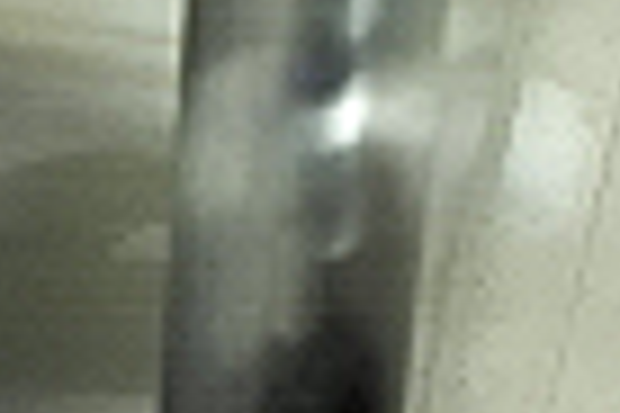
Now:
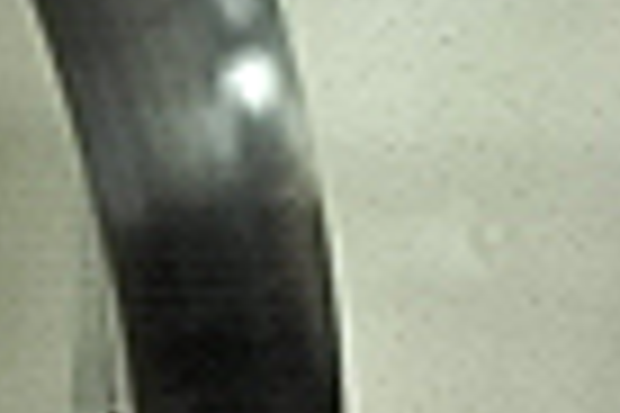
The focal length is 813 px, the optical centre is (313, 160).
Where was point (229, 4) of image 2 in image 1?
moved
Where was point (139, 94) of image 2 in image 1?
moved
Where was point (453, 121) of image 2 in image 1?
out of view
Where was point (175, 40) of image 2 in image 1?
moved
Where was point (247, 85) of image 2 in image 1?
moved
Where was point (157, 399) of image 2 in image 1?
on the gripper
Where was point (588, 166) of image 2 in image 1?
out of view
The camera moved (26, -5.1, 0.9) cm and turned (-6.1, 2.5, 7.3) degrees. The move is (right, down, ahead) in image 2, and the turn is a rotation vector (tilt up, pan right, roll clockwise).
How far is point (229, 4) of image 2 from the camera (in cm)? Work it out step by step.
In image 1: it moved, so can't triangulate
Depth: about 10.2 cm
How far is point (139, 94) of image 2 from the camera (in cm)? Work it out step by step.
In image 1: it moved, so can't triangulate
Depth: about 10.0 cm
